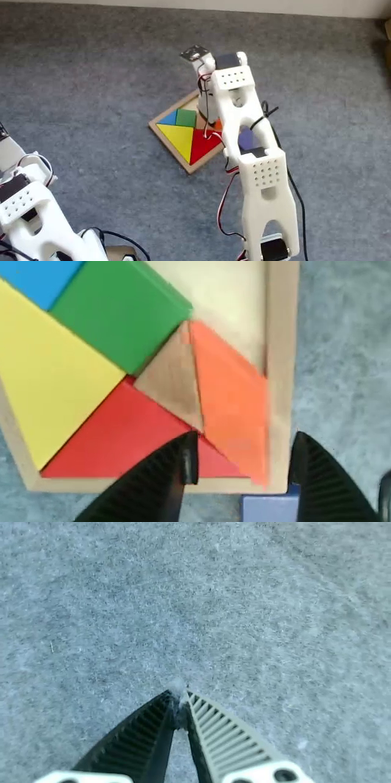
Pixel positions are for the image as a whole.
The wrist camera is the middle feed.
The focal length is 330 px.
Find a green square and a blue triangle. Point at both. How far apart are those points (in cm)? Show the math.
Green square: at (119, 312), depth ≈ 11.4 cm
Blue triangle: at (32, 261), depth ≈ 10.8 cm
Offset in the image plane ≈ 3.1 cm
Depth offset = 11.4 - 10.8 = 0.6 cm
Straight-line distance = √(offset in the image plane² + depth offset²) = √(3.1² + 0.6²) = 3.2 cm
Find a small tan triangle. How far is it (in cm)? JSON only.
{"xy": [172, 383], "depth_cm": 12.4}
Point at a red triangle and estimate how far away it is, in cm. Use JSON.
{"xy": [128, 442], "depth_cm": 13.8}
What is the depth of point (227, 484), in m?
0.148
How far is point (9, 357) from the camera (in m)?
0.124
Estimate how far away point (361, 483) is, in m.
0.154
